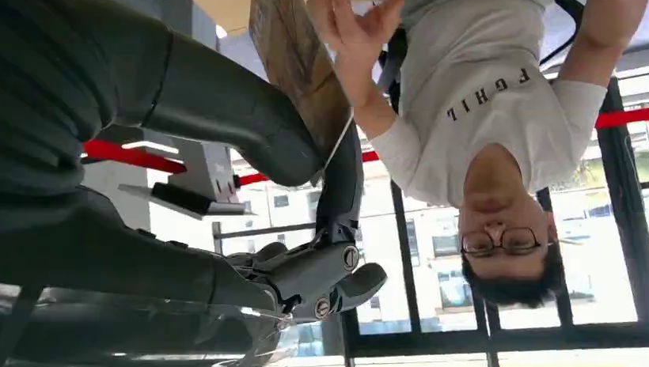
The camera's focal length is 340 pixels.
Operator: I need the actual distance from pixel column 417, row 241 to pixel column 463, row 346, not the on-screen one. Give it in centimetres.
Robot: 90.8 centimetres
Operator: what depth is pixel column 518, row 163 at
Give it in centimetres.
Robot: 75.3 centimetres
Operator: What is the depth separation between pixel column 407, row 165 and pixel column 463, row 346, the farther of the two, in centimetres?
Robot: 195.9 centimetres
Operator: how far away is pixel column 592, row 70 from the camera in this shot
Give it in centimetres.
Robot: 73.5 centimetres
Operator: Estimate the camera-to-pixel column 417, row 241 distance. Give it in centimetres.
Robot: 300.8 centimetres
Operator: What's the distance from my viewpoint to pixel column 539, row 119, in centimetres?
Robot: 75.2 centimetres
